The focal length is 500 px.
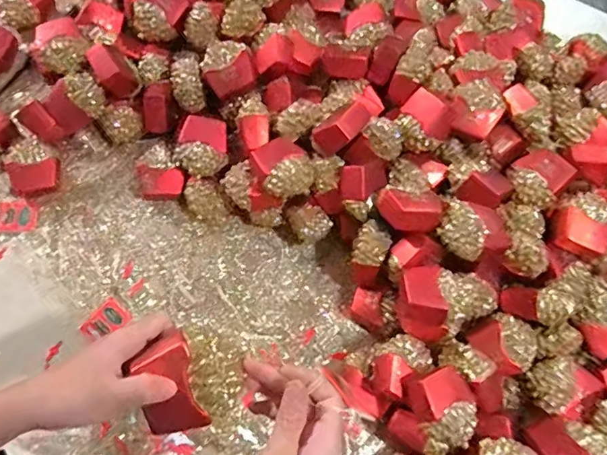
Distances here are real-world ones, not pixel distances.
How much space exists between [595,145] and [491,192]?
0.214 m

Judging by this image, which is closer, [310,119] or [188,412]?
[188,412]

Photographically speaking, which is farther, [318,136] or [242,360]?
[318,136]

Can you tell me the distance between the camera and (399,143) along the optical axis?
718mm

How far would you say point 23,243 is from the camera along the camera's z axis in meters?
0.678

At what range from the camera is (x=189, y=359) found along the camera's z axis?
35.8cm

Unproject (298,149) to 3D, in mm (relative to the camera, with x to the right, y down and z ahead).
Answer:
(-8, -105, 665)

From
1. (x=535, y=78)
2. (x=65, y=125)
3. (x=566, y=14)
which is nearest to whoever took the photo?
(x=65, y=125)

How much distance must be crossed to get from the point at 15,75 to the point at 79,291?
37.5 centimetres

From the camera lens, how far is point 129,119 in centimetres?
73.0

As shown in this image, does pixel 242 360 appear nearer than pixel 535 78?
Yes

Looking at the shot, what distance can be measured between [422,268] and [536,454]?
23.5 cm

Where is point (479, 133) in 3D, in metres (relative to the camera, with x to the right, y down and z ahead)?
(0.242, -0.130, 0.708)

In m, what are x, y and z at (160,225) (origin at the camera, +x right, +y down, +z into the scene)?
(-0.209, -0.003, 0.709)

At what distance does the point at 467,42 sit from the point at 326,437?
0.669 m

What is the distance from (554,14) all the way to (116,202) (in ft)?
2.955

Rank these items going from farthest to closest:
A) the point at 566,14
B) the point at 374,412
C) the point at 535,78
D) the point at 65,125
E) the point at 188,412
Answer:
the point at 566,14, the point at 535,78, the point at 65,125, the point at 374,412, the point at 188,412

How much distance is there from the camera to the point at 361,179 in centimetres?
66.1

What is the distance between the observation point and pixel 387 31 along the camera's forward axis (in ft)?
2.479

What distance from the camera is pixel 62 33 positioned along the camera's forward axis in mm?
718

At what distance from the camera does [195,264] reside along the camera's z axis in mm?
700

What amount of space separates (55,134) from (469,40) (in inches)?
25.47

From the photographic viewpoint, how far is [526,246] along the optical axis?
2.098ft
